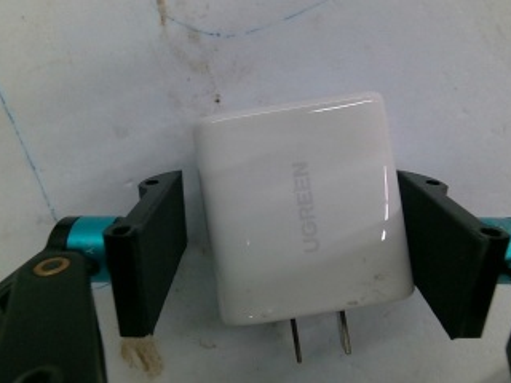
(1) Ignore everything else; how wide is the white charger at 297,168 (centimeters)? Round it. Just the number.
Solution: 4
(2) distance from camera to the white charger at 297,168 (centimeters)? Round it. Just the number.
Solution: 8
